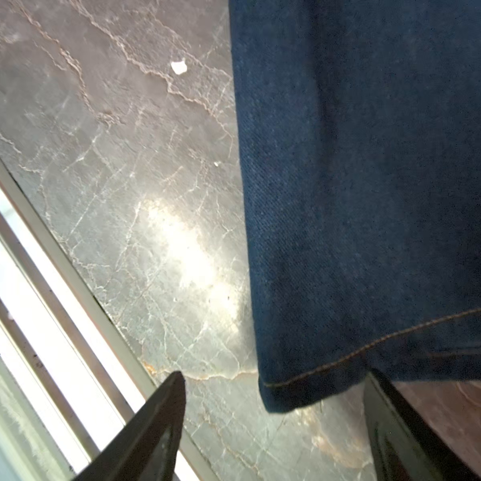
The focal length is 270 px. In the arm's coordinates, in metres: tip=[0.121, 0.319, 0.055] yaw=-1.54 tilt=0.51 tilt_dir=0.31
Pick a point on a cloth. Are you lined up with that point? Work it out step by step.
Cloth: at (450, 131)
Going straight down, the gripper lands at: (276, 356)
Offset right in the image ≈ 0.078 m
Offset up in the image ≈ 0.094 m
Image right, in the arm's axes = (cos(yaw), sin(yaw)) = (cos(-1.54), sin(-1.54)) = (0.031, -1.000)
Image up, in the arm's axes = (-sin(yaw), cos(yaw)) = (1.000, 0.031)
Move = offset right * image right + offset up * image up = 0.078 * (0.031, -1.000) + 0.094 * (1.000, 0.031) = (0.096, -0.075) m
New position = tip + move = (0.121, 0.319) + (0.096, -0.075) = (0.217, 0.244) m
Length of the move = sqrt(0.096^2 + (-0.075)^2) = 0.122 m
Lined up (within 0.02 m)? 0.122 >= 0.02, so no
